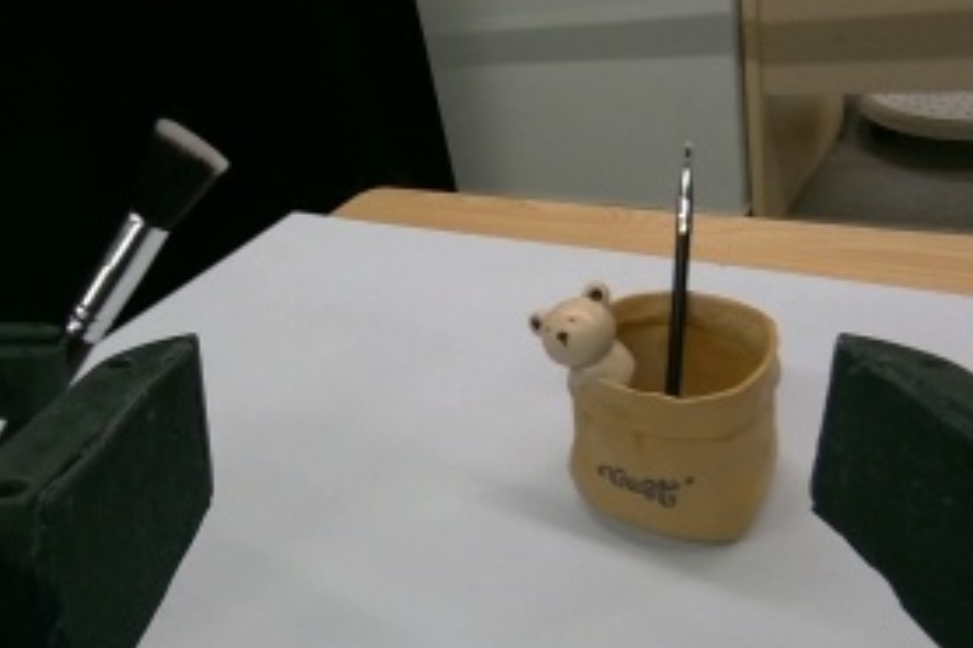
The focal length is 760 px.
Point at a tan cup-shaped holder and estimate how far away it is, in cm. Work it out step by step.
Location: (673, 457)
Edge pixels: (574, 413), (774, 421)
Size in the image = sqrt((774 - 574)^2 + (421 - 413)^2) = 200 px
True size: about 7.2 cm
Depth = focal length * true size / size in the image = 760 * 7.2 / 200 = 27.4 cm
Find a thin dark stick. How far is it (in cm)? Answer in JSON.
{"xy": [684, 194], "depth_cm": 30.9}
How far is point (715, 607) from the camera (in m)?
0.28
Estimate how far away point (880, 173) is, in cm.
170.7
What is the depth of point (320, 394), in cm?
45.4
